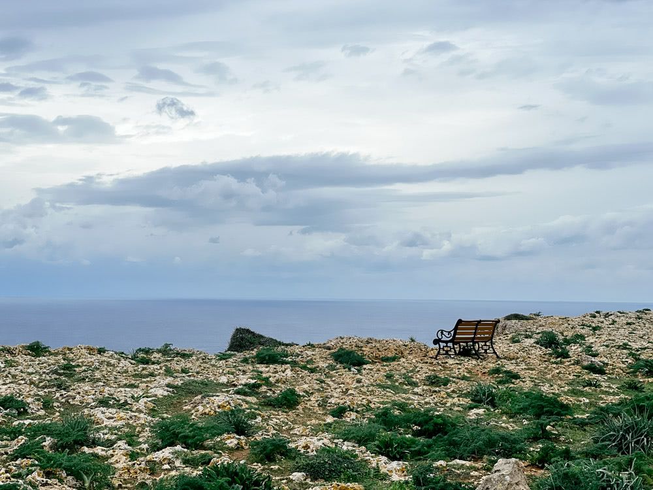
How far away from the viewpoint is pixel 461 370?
1981 cm

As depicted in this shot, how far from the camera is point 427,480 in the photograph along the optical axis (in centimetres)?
921

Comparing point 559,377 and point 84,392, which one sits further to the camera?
point 559,377

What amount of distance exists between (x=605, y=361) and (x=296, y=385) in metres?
10.8

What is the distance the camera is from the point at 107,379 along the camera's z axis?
52.4 feet

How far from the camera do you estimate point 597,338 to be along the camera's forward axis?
1016 inches

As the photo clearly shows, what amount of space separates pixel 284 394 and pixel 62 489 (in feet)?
20.8

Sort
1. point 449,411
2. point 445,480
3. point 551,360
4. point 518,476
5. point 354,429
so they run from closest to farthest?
point 518,476, point 445,480, point 354,429, point 449,411, point 551,360

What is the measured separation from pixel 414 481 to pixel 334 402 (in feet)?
17.9

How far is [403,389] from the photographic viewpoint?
16.8m

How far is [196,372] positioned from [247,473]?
9.28 meters

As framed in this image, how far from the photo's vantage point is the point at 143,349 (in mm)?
22500

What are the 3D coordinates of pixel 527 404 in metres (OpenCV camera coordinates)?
(4.60, 3.65, 14.05)

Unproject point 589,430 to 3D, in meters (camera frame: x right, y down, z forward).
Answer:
(5.29, 3.72, 12.38)

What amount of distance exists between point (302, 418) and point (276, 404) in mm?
908

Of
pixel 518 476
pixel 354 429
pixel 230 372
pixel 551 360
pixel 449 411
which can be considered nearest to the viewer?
pixel 518 476

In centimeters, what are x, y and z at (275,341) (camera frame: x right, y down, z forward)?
(-223, 420, 2683)

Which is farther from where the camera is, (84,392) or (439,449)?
(84,392)

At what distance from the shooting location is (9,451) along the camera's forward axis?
10.1 meters

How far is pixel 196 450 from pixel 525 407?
7.54 meters

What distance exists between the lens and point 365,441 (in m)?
11.2

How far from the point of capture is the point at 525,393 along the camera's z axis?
15258 mm

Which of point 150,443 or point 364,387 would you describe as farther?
point 364,387
